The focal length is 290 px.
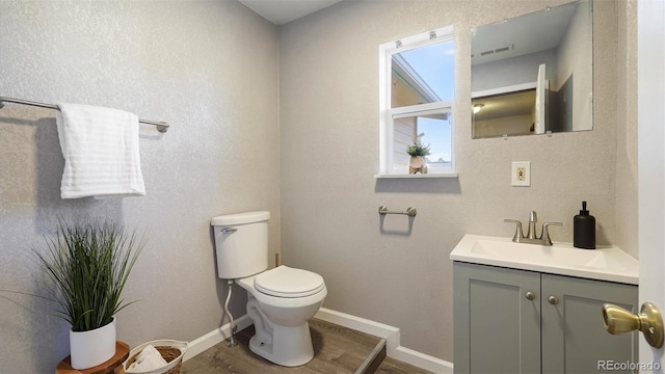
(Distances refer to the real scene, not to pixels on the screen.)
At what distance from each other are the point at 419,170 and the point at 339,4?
51.0 inches

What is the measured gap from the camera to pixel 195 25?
1.75 m

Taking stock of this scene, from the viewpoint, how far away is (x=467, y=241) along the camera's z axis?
1.45m

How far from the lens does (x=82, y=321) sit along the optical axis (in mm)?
1167

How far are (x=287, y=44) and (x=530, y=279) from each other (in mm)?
2190

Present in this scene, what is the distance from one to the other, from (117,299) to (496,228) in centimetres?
187

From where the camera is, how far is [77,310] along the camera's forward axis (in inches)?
45.8

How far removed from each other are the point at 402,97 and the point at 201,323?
1.93 metres

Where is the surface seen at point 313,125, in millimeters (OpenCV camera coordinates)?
(-143, -459, 2148)

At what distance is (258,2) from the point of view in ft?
6.60

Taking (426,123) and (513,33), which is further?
(426,123)

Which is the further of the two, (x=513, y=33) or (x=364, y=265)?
(x=364, y=265)

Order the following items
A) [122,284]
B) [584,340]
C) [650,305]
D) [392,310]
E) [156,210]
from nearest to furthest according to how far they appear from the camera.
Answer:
1. [650,305]
2. [584,340]
3. [122,284]
4. [156,210]
5. [392,310]

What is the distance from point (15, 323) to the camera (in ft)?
3.68

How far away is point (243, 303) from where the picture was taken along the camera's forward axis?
206 centimetres

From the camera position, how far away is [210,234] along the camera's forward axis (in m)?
1.83

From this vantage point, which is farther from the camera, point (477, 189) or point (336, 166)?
point (336, 166)

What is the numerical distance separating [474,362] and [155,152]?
182 cm

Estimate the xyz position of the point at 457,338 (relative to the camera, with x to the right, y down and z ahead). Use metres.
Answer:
(0.52, 0.63, 1.21)

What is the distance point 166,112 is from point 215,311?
1252 mm

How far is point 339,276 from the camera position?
6.76 feet

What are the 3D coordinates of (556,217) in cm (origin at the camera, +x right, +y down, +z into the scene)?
(108, 15, 140)

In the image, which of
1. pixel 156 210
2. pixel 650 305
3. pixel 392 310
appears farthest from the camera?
pixel 392 310
